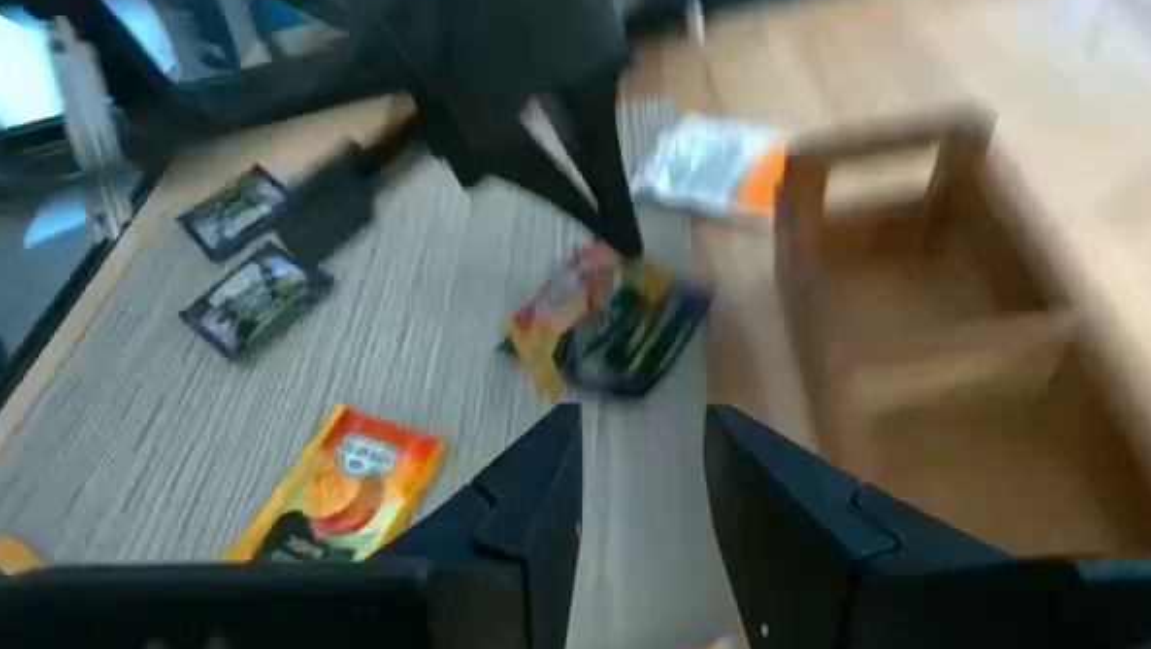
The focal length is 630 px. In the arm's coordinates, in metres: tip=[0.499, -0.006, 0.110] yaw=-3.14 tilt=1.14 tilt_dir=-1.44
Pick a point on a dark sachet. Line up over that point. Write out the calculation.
Dark sachet: pixel (645, 350)
Going straight down, the gripper lands at: (732, 632)
Offset right in the picture ≈ -0.019 m
Offset up in the picture ≈ 0.106 m
Picture right, in the arm's axes = (cos(yaw), sin(yaw)) = (cos(-3.14), sin(-3.14)) = (-1.000, -0.002)
Picture up, in the arm's axes = (-sin(yaw), cos(yaw)) = (0.002, -1.000)
Move = offset right × picture right + offset up × picture up = -0.019 × (-1.000, -0.002) + 0.106 × (0.002, -1.000) = (0.019, -0.106) m
Goal = tip + move = (0.499, -0.006) + (0.019, -0.106) = (0.518, -0.112) m
Distance to move = √(0.019² + (-0.106)²) = 0.108 m
Already lined up (within 0.02 m)? 0.108 ≥ 0.02, so no
